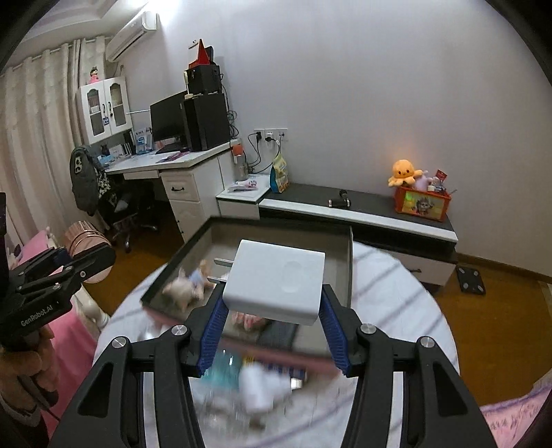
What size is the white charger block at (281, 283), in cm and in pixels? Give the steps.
Actual size ~ 4.9 cm
Opposite edges: (229, 274), (320, 290)
Apparent size = sqrt((320 - 229)**2 + (290 - 274)**2) = 92 px
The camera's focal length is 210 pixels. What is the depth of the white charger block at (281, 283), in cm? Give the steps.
Depth = focal length * actual size / apparent size = 210 * 4.9 / 92 = 11.2 cm
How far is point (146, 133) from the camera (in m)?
1.75
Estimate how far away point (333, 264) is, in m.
0.36
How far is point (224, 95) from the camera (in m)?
1.21
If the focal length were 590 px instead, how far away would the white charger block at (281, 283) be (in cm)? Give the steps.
Depth = focal length * actual size / apparent size = 590 * 4.9 / 92 = 31.4 cm
